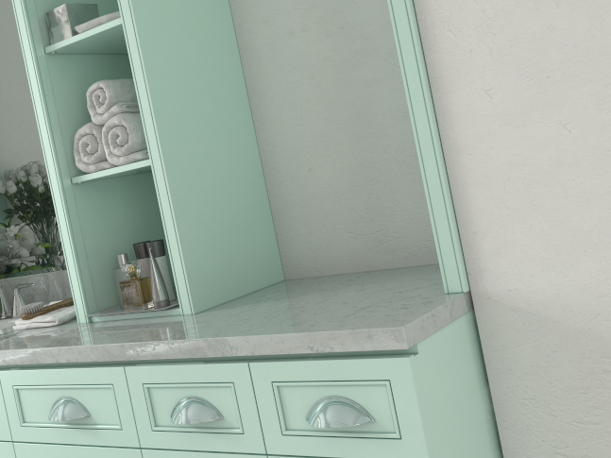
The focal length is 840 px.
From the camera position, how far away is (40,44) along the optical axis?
8.36 ft

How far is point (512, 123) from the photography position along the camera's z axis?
1.76 m

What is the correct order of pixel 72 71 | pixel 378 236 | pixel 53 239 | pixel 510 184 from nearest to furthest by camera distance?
pixel 510 184 → pixel 378 236 → pixel 72 71 → pixel 53 239

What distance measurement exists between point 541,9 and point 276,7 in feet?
3.43

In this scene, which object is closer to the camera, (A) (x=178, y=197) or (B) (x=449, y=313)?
(B) (x=449, y=313)

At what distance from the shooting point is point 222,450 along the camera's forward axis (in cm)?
196

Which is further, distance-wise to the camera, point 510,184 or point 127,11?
point 127,11

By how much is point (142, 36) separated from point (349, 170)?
0.71 meters

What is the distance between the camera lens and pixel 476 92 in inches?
70.4

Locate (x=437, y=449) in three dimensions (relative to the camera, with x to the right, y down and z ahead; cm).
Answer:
(26, 44, 169)

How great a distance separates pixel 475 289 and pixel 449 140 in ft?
1.09

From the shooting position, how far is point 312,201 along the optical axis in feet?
8.46

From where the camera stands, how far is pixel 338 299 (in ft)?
6.88

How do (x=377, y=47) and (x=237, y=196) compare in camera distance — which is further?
(x=237, y=196)

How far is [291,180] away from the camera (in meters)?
2.61

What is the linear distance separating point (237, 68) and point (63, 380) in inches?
42.4

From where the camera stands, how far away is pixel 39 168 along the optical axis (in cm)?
327

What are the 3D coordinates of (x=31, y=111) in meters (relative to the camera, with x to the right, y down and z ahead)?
(-1.08, -0.46, 3.24)

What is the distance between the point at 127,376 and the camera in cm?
210

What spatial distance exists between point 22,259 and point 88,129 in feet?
3.64

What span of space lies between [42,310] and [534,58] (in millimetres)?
1840

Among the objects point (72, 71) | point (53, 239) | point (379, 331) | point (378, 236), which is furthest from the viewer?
point (53, 239)

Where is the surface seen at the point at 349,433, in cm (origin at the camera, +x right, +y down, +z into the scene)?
(9, 42, 175)
